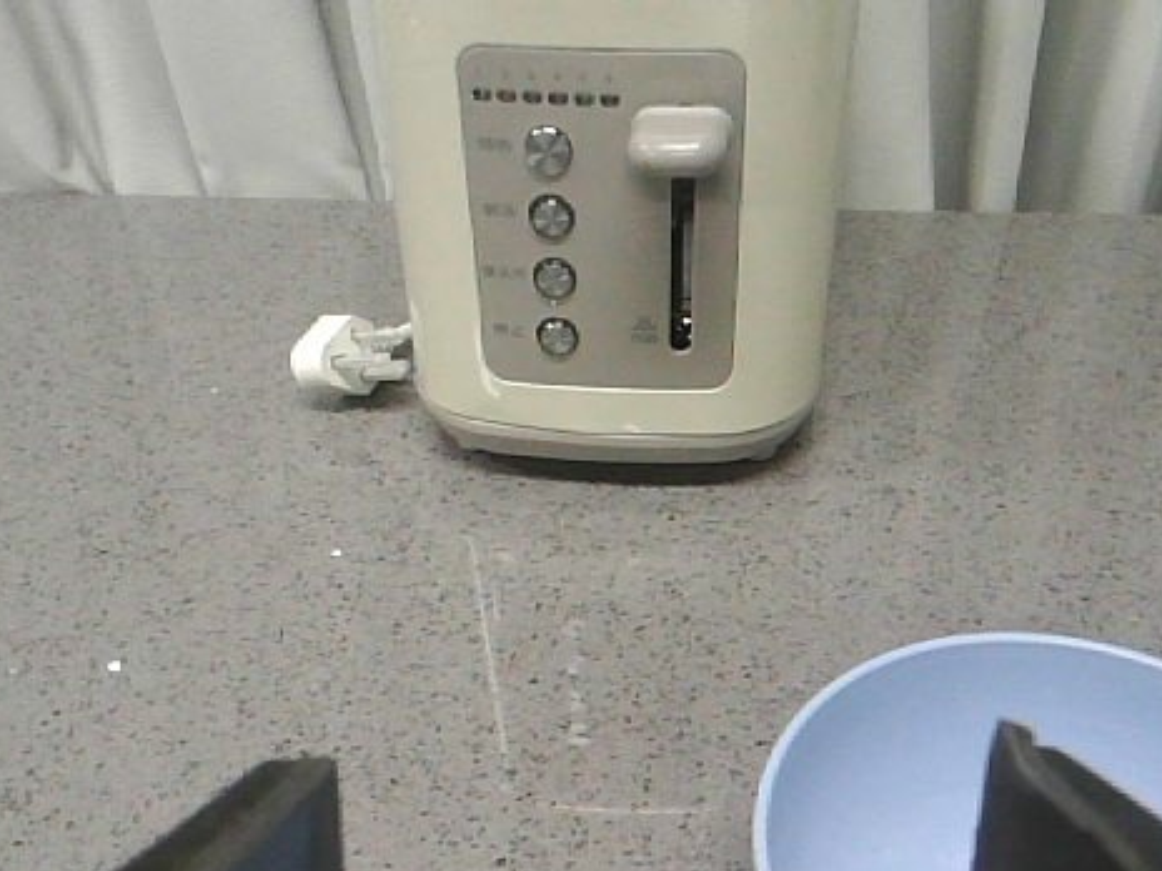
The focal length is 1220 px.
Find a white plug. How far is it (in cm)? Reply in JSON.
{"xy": [341, 356], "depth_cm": 47.1}
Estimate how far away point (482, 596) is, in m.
0.398
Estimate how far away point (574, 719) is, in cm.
35.6
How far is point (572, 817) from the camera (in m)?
0.329
